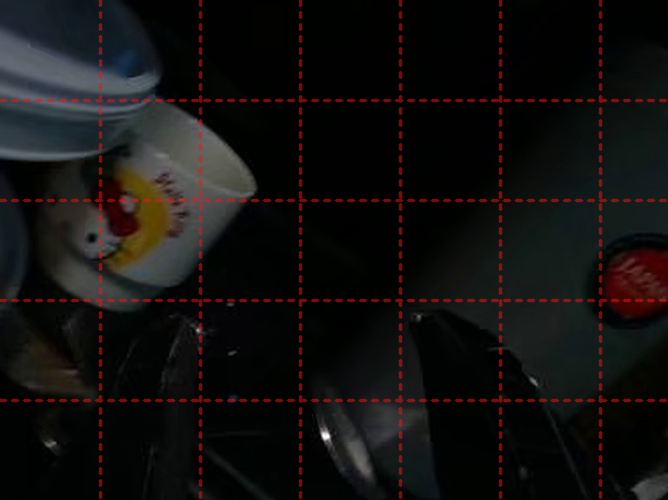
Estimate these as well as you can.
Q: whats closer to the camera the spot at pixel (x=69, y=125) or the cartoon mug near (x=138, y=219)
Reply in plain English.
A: Between the spot at pixel (x=69, y=125) and the cartoon mug near (x=138, y=219), the one closer to the camera is the spot at pixel (x=69, y=125).
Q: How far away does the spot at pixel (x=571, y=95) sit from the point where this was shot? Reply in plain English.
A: In camera coordinates, the spot at pixel (x=571, y=95) has a depth of 14.3 inches.
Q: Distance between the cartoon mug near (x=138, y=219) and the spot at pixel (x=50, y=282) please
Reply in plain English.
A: Between the cartoon mug near (x=138, y=219) and the spot at pixel (x=50, y=282), the distance is 2.1 inches.
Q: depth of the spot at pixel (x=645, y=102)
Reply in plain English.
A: From the lens, the spot at pixel (x=645, y=102) is about 13.2 inches away.
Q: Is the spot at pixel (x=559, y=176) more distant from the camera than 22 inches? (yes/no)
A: no
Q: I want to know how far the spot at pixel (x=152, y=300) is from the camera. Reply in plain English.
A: The distance from the camera to the spot at pixel (x=152, y=300) is 13.4 inches.
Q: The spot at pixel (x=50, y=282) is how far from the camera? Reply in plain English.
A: The spot at pixel (x=50, y=282) sits 12.3 inches from the camera.
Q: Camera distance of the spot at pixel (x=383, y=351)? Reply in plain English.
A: From the lens, the spot at pixel (x=383, y=351) is about 15.5 inches away.
